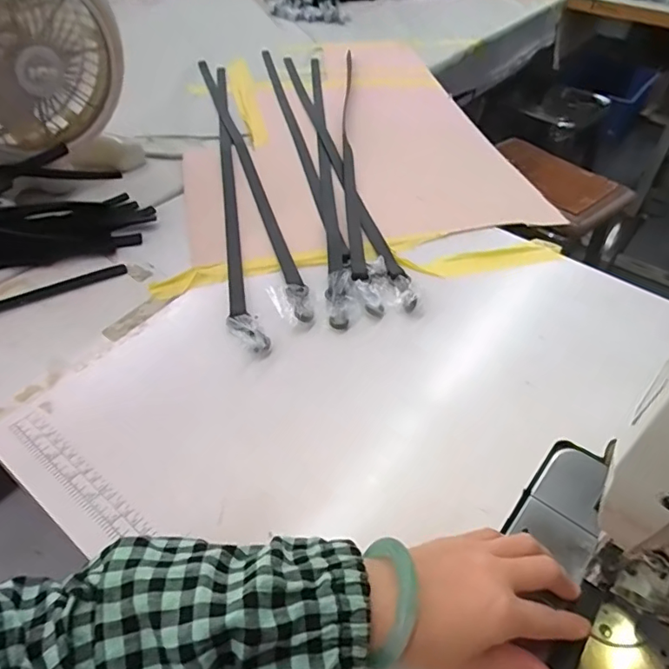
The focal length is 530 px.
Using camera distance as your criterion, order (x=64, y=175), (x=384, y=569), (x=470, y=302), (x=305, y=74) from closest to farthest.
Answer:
(x=384, y=569), (x=470, y=302), (x=64, y=175), (x=305, y=74)

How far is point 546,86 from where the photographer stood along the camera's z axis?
1.535 meters

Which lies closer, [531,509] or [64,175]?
[531,509]

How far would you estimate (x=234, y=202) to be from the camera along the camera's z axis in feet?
2.125

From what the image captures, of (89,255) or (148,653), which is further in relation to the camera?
(89,255)

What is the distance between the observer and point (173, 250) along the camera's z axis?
586 millimetres

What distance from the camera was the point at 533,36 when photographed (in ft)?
4.297

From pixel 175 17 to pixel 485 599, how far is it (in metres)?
1.170

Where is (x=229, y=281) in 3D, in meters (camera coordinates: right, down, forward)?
(-0.107, -0.055, 0.545)

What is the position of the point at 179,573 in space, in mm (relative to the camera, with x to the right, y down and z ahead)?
(-84, 129, 288)

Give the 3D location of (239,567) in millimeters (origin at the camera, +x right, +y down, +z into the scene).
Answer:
(-54, 133, 305)

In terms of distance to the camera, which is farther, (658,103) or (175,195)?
(658,103)

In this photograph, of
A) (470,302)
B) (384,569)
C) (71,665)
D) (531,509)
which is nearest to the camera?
(71,665)

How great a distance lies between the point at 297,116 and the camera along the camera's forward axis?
2.698 ft

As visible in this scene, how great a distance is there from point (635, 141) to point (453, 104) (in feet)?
5.777

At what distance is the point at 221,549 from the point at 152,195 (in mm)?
473

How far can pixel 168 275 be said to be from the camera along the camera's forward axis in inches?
22.30

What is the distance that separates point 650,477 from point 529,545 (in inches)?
4.59

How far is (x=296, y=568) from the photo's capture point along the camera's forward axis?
299 mm

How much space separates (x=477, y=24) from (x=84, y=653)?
1431 millimetres

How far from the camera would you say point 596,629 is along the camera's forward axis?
33.1 centimetres

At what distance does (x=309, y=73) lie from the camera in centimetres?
94.5

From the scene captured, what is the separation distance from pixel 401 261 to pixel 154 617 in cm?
40.7
